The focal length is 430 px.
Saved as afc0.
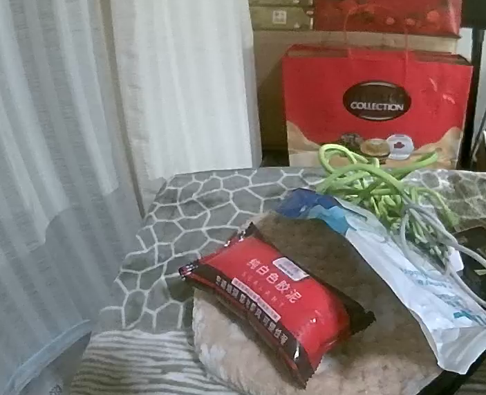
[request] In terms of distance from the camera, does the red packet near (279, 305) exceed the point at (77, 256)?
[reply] nope
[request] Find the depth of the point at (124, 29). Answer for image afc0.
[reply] 42.4 centimetres
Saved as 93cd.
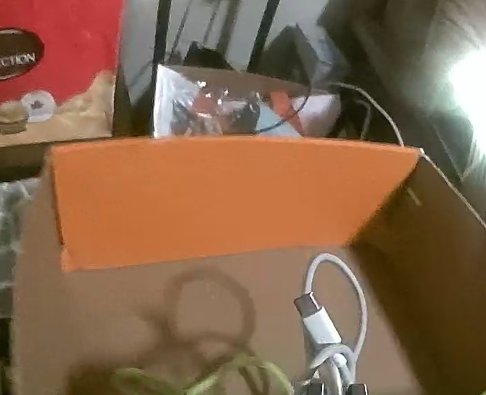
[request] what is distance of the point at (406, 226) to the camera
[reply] 29.6 centimetres
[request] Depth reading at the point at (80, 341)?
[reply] 22.6 centimetres
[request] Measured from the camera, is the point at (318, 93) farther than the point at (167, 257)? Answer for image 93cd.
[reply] yep
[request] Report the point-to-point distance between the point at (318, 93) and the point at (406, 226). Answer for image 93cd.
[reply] 52.8 centimetres
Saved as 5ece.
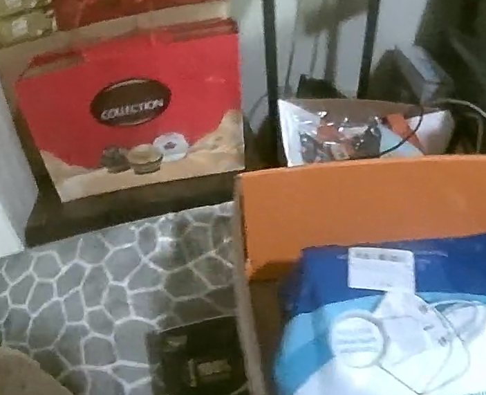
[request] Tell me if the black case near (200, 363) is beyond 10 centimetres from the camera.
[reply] yep
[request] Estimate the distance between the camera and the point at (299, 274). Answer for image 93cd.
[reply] 29.3 centimetres
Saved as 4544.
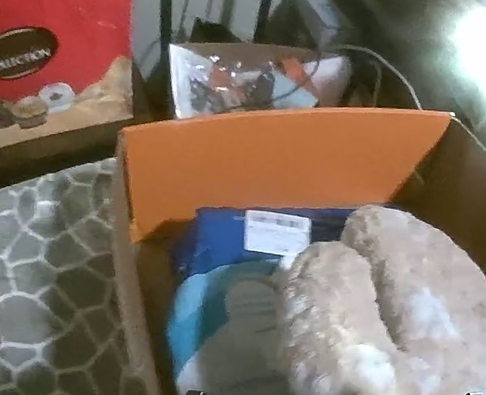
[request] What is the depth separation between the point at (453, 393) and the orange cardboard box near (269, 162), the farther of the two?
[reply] 12.5 centimetres
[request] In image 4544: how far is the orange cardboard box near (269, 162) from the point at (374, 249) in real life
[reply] 10.0 centimetres
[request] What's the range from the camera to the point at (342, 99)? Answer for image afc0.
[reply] 72.7 centimetres
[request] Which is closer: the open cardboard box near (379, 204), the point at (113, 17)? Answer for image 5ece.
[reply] the open cardboard box near (379, 204)
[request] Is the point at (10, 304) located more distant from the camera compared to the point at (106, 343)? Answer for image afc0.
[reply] yep
